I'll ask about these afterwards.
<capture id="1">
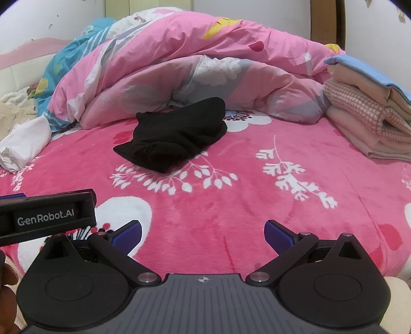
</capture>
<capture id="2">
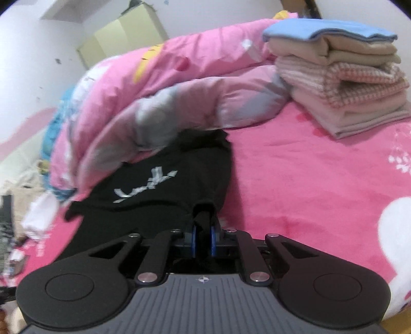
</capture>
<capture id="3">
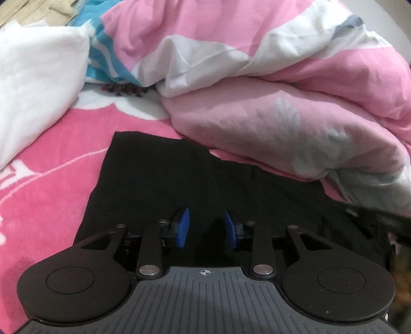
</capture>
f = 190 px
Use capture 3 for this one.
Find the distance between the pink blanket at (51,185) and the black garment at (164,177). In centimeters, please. 9.7 cm
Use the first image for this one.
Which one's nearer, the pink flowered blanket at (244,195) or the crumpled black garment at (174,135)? the pink flowered blanket
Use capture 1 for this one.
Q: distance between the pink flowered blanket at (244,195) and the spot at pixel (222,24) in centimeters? 51.1 cm
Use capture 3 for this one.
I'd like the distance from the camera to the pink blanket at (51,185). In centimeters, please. 11.2 cm
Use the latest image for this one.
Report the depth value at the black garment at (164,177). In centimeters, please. 16.4 cm
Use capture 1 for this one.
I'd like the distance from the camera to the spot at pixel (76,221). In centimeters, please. 8.3 cm
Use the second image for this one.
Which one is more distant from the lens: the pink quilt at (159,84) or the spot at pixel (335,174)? the pink quilt at (159,84)
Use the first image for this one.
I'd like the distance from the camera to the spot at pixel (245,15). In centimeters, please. 185.6 cm
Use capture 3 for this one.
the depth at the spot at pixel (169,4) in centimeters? 15.8 cm
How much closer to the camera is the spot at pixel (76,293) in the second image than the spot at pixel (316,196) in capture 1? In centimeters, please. 19.3 cm
